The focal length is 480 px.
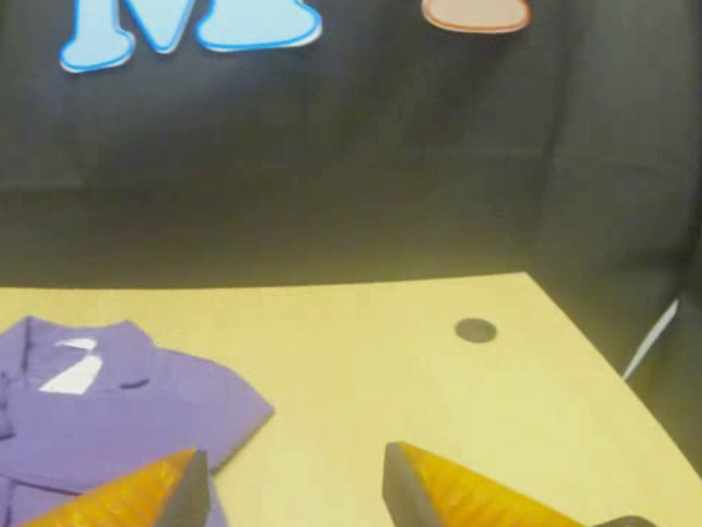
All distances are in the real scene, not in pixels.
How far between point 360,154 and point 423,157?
0.266 feet

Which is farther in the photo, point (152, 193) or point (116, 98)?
point (152, 193)

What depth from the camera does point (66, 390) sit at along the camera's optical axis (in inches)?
16.22

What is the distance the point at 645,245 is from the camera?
0.577 m

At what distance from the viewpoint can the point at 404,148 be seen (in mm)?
567

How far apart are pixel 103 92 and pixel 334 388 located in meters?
0.485

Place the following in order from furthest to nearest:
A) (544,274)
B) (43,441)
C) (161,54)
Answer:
1. (544,274)
2. (161,54)
3. (43,441)

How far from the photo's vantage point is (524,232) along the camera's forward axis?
0.646 metres

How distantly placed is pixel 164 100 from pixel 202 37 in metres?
0.100

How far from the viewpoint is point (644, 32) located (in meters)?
0.458

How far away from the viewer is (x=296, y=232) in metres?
0.608

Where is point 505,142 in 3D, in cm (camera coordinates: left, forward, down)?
(-20.6, 57.6, -17.5)

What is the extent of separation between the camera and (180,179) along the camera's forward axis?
558 mm

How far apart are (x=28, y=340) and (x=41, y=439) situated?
9.27 inches

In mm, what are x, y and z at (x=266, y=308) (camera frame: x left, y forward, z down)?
(104, 576, 64)

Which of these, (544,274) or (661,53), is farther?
(544,274)

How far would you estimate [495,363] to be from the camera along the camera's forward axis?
1.563ft

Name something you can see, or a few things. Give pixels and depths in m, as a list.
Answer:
- purple garment (37, 432): 0.311 m
- white tag (70, 374): 0.434 m
- light wooden table (373, 388): 0.444 m
